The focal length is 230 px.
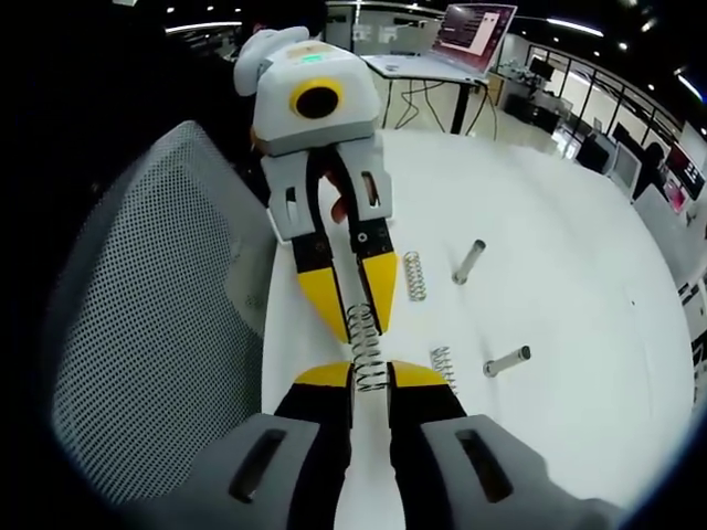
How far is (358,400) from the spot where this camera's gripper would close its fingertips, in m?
0.068

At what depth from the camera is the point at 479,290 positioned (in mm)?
230

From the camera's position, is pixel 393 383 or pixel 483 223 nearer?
pixel 393 383

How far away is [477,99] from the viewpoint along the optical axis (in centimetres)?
330.9

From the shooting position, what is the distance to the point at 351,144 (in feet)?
0.465

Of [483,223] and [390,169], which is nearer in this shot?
[483,223]

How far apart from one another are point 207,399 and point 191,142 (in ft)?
0.764

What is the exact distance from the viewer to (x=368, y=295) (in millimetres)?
139

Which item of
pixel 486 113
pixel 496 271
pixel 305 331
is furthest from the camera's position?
pixel 486 113

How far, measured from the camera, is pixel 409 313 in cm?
21.6

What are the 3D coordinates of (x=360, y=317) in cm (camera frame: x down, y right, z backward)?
(3.3, -0.1, -13.7)

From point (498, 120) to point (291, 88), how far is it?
4.233 metres

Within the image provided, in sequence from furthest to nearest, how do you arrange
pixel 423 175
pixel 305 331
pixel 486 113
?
pixel 486 113, pixel 423 175, pixel 305 331

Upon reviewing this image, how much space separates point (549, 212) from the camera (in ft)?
1.059

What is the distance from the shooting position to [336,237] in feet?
0.894

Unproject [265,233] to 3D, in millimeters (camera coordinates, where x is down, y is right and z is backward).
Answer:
(-34, -116, -265)

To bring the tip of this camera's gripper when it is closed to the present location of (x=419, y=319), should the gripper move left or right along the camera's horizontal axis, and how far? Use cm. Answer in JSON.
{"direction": "right", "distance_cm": 5.0}

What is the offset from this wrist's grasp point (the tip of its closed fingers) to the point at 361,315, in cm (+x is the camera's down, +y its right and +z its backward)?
(-3.0, -0.4, -1.2)

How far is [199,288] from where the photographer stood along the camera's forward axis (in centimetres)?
17.1

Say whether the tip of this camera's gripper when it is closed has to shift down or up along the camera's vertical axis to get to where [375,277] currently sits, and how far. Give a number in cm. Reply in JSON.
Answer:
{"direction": "up", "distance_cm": 5.2}

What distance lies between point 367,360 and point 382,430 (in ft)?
0.281

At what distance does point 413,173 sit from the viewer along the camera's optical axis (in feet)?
1.174

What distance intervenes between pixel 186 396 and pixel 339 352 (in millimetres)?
143

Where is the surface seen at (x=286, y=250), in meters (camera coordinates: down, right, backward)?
(-0.013, -0.087, -0.261)

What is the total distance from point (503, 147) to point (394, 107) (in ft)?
5.526

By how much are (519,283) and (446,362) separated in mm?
141
